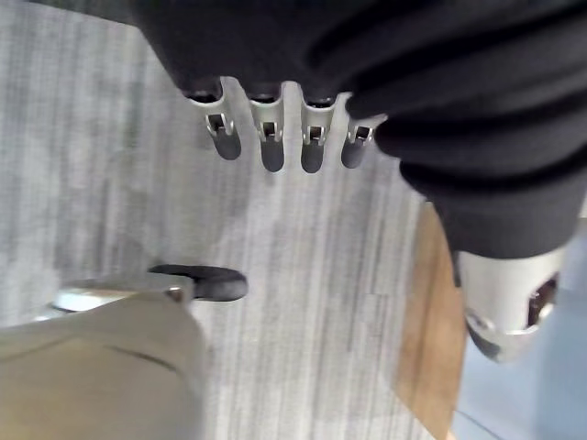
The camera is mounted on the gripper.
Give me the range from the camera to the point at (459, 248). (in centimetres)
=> 10.4 cm
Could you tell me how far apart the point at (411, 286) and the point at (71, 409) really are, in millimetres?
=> 690 mm
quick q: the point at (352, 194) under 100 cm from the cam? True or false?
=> true
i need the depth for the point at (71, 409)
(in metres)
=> 0.141 m
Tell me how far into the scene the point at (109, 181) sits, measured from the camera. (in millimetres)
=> 554 mm
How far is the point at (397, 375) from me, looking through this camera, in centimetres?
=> 73.5 cm
